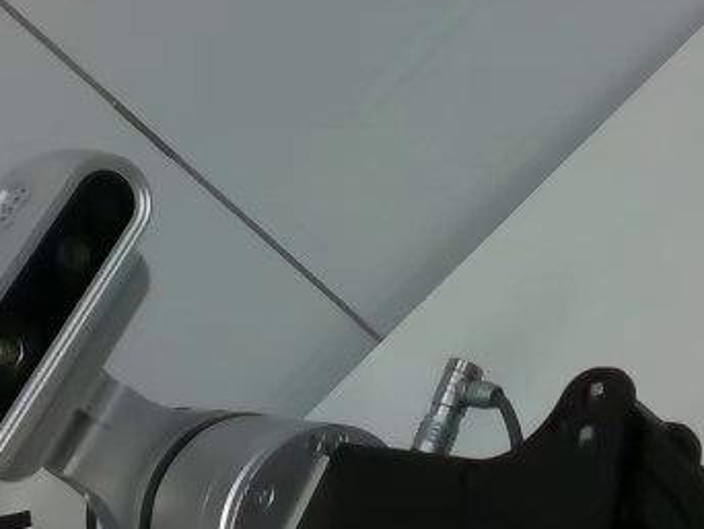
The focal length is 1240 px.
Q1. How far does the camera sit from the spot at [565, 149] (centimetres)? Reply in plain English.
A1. The camera is 76.6 cm from the spot at [565, 149].

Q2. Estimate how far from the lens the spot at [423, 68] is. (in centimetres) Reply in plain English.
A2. The camera is 72.1 cm from the spot at [423, 68].

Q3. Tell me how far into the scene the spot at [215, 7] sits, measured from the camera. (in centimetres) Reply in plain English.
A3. I'd estimate 67.5 cm.

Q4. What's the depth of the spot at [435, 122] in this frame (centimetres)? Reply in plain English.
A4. The spot at [435, 122] sits about 73.7 cm away.

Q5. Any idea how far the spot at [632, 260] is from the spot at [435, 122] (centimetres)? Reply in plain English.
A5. I get 16.0 cm.

